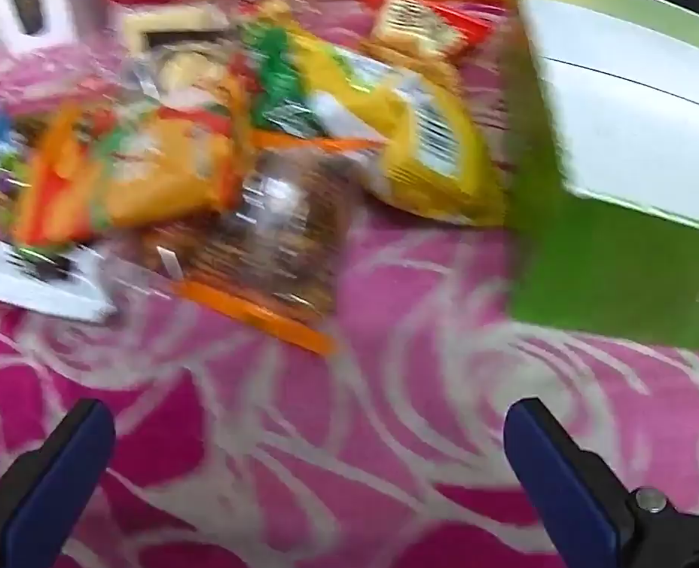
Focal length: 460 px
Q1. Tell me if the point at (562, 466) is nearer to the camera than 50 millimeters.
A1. no

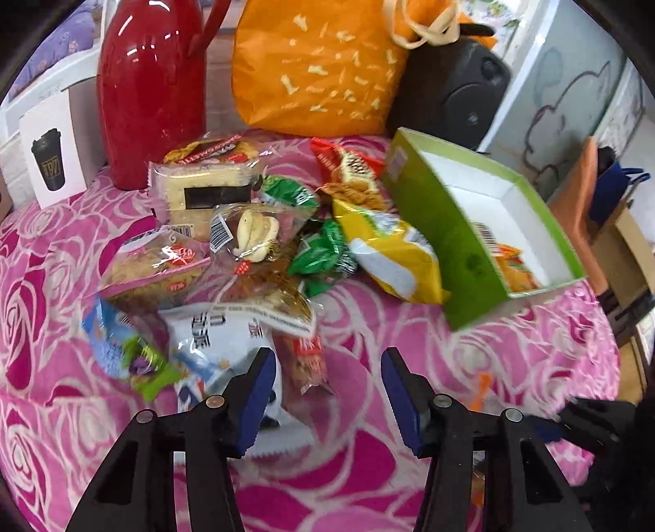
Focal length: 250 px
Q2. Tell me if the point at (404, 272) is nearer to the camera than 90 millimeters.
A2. no

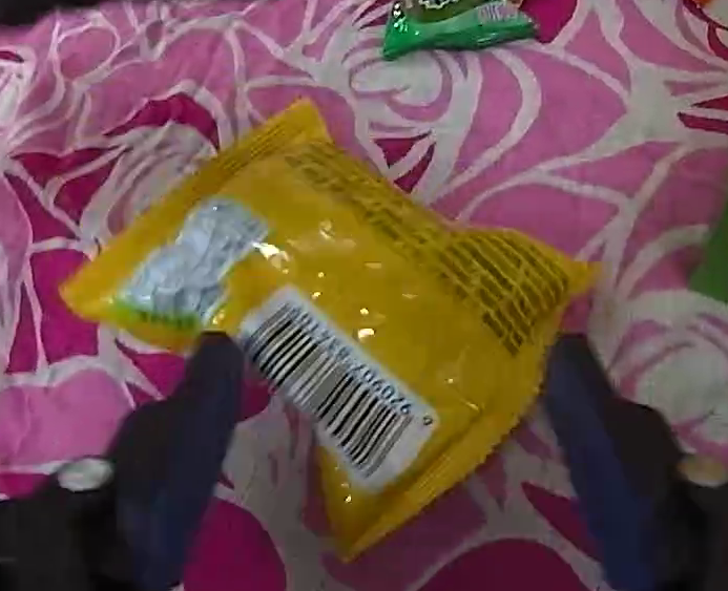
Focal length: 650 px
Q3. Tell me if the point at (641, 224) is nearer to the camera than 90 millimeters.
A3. no

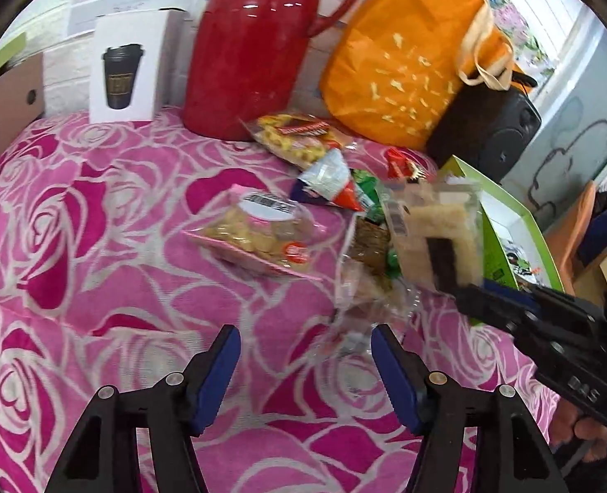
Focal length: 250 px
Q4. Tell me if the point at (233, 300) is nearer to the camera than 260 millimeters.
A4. yes

